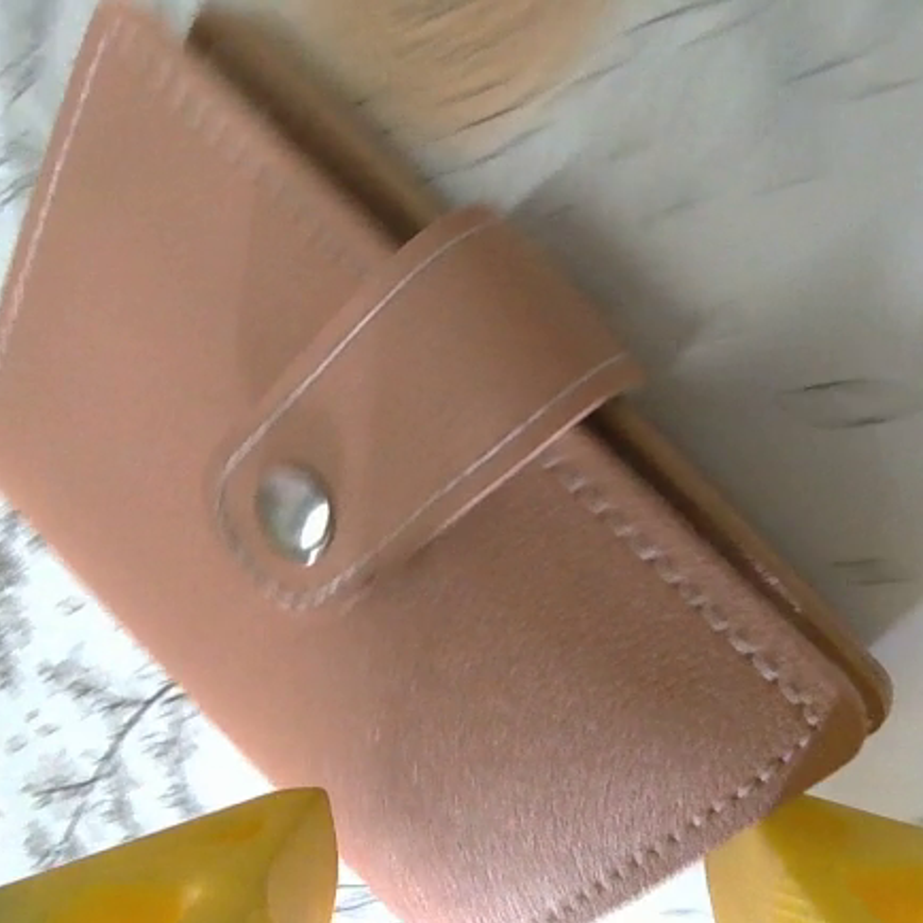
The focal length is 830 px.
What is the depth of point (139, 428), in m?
0.099
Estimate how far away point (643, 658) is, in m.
0.078
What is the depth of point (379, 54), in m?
0.087
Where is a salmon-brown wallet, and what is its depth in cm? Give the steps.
Location: (296, 420)
Opposite edges: (54, 140), (715, 844)
Apparent size = sqrt((715 - 54)^2 + (844 - 140)^2) = 966 px
Physical size ≈ 10.2 cm
Depth = focal length * physical size / apparent size = 830 * 10.2 / 966 = 8.8 cm
